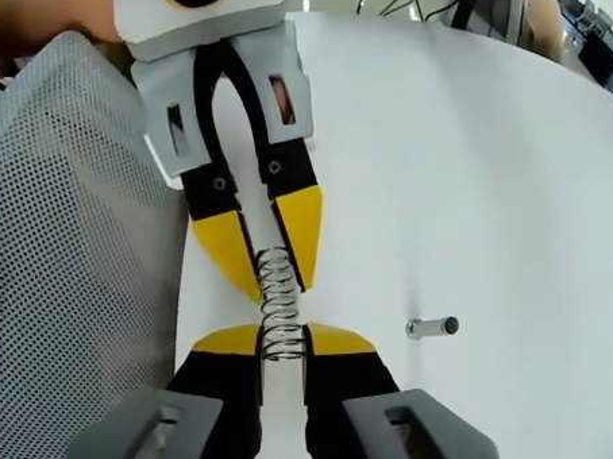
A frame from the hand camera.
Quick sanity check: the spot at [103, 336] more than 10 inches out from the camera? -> no
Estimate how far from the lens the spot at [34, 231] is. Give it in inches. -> Roughly 4.6 inches from the viewpoint.
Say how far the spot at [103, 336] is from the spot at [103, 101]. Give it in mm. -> Straight line: 177 millimeters.
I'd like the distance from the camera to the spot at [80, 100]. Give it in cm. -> The depth is 13.7 centimeters.
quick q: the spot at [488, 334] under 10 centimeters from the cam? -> no
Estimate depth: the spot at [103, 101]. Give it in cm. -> About 15.5 centimeters.
